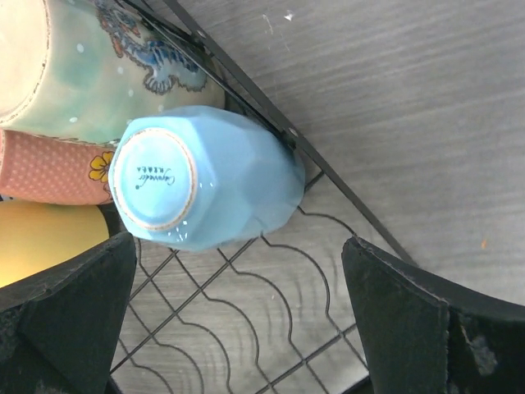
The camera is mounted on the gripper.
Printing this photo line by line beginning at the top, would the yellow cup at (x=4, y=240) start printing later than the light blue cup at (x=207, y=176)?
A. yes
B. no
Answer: A
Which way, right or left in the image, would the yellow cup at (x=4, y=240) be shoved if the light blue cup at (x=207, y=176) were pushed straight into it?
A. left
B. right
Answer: A
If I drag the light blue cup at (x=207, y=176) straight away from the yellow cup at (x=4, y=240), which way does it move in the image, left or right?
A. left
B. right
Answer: B
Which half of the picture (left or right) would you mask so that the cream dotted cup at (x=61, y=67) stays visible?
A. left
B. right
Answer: B
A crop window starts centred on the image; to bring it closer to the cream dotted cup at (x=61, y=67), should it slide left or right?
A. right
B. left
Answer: B
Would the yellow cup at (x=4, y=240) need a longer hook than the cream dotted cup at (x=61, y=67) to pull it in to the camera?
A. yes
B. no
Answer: A
